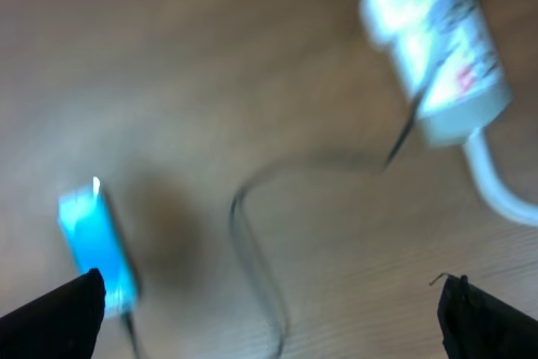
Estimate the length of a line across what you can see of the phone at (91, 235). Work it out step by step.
Actual size ≈ 16.1 cm
Endpoints: (75, 191), (120, 314)
Apparent size = √((120 - 75)² + (314 - 191)²) = 131 px
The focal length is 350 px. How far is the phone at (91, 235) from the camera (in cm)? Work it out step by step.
Distance from the camera = focal length · actual size / apparent size = 350 · 16.1 / 131 = 43.0 cm
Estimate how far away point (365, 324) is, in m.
0.358
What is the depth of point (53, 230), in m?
0.438
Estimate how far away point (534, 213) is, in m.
0.316
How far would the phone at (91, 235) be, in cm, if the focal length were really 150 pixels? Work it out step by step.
Distance from the camera = focal length · actual size / apparent size = 150 · 16.1 / 131 = 18.4 cm
